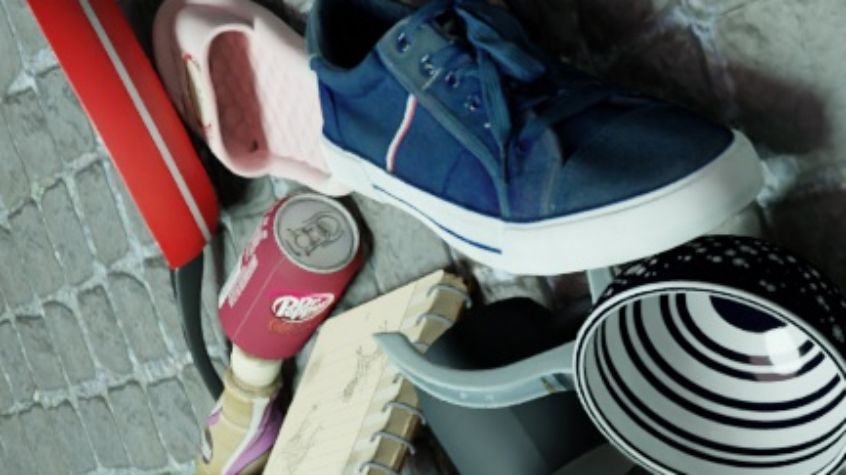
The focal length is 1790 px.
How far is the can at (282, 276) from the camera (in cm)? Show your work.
Edges: (338, 198), (248, 357)
True size ≈ 11.0 cm
Apparent size = √((338 - 248)² + (357 - 198)²) = 183 px
Depth = focal length · true size / apparent size = 1790 · 11.0 / 183 = 107.6 cm
